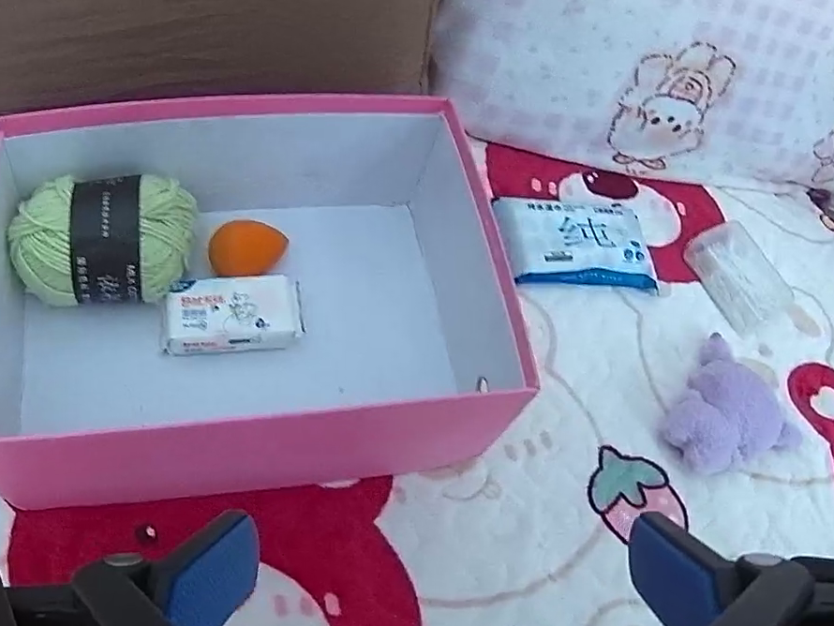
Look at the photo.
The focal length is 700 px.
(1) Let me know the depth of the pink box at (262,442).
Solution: ~0.323 m.
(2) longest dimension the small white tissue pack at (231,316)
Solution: ~0.084 m.
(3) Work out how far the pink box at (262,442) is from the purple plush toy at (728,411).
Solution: ~0.313 m.
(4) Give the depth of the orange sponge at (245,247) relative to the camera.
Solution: ~0.425 m.
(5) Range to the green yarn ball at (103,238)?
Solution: ~0.365 m.
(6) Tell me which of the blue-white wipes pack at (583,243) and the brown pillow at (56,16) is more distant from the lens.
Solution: The blue-white wipes pack.
